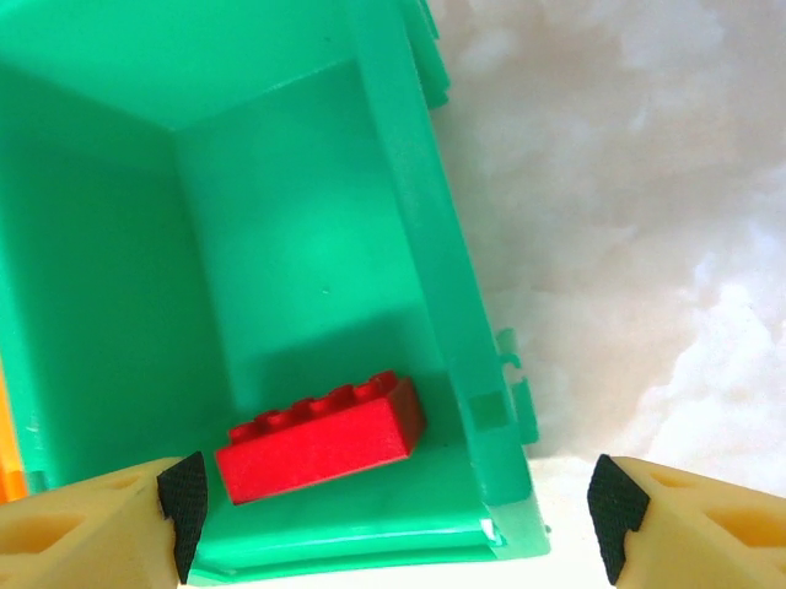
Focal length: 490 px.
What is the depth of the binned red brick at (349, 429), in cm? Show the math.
Physical size ≈ 6.9 cm
Opposite edges: (221, 473), (420, 406)
Size in the image = √((420 − 221)² + (473 − 406)²) = 210 px
Distance from the camera = focal length × physical size / size in the image = 490 × 6.9 / 210 = 16.1 cm
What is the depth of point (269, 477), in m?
0.15
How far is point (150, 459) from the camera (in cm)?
14.6
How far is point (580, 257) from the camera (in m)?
0.16
